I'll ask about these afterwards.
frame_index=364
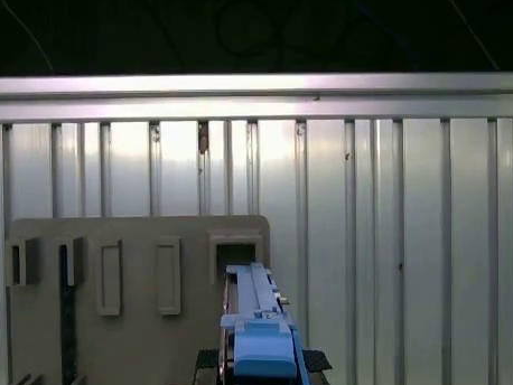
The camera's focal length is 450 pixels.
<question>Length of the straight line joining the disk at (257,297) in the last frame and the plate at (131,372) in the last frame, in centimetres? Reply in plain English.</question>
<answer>~21.4 cm</answer>
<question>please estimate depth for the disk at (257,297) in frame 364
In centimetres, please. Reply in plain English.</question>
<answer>I'd estimate 18.8 cm.</answer>
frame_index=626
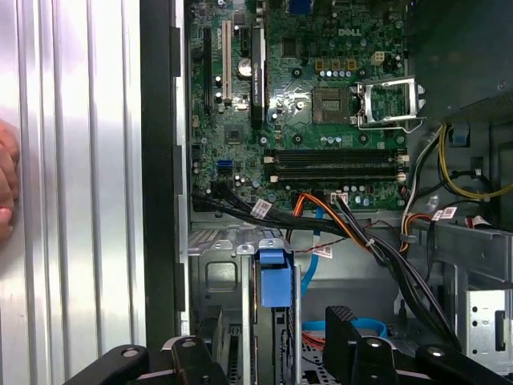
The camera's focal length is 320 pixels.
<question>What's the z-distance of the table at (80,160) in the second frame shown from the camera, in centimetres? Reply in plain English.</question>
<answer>The camera is 37.3 cm from the table at (80,160) in the second frame shown.</answer>
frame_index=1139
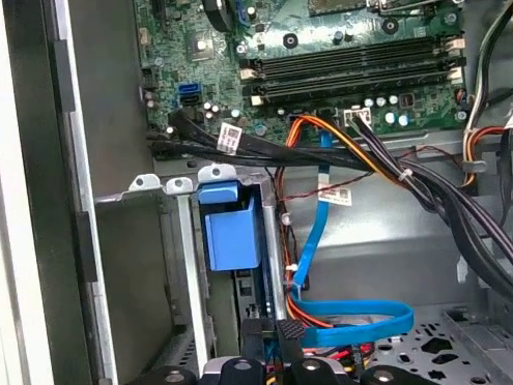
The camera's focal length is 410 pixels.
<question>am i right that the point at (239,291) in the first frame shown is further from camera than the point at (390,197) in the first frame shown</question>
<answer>no</answer>
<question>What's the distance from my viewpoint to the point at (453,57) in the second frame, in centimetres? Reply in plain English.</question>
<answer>The camera is 29.2 cm from the point at (453,57) in the second frame.</answer>
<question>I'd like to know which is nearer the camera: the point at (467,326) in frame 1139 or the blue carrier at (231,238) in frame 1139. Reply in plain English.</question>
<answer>I'd say the blue carrier at (231,238) in frame 1139.</answer>
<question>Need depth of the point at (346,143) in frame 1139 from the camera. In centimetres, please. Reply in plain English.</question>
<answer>26.8 cm.</answer>
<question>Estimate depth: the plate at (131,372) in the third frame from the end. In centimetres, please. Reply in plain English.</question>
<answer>Depth: 34.8 cm.</answer>
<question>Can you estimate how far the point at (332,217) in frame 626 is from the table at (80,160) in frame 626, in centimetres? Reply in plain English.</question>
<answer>Straight line: 29.4 cm.</answer>
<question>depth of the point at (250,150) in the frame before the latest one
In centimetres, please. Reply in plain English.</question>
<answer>The camera is 36.0 cm from the point at (250,150) in the frame before the latest one.</answer>
